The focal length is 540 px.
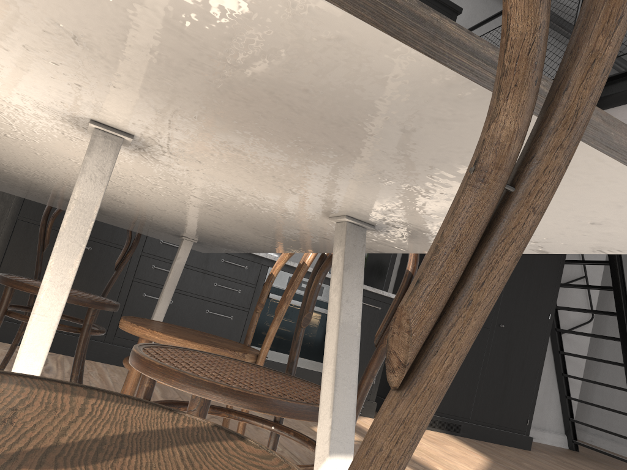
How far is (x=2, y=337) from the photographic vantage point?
310 centimetres

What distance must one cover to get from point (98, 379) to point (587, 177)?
2.85 metres

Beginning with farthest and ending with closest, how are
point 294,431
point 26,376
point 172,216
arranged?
point 172,216
point 294,431
point 26,376

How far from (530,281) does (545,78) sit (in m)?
4.85

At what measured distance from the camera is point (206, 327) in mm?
3613

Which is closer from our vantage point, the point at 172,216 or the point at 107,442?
the point at 107,442

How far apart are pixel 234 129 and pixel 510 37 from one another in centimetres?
34

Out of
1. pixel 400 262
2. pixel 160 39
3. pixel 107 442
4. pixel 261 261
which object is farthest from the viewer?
pixel 400 262

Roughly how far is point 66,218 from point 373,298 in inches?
141

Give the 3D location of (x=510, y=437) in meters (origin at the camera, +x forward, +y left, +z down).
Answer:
(4.67, -1.69, 1.70)

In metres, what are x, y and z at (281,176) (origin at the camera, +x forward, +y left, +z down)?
(0.69, 0.04, -0.08)

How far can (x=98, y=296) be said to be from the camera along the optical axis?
88.5 inches

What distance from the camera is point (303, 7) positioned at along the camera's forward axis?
30 cm

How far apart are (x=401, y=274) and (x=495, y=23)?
2.81 m

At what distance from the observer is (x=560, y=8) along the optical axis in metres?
5.75

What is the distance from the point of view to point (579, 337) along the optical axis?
5.95 metres

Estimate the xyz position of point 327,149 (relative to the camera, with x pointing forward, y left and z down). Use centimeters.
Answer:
(54, -1, -9)

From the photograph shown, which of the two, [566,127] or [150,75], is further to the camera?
[150,75]

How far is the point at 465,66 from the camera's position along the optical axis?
33 centimetres

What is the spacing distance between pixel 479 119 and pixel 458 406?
14.7 ft

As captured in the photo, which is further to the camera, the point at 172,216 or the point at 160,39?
the point at 172,216

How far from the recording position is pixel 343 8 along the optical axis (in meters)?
0.30

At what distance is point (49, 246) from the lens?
127 inches
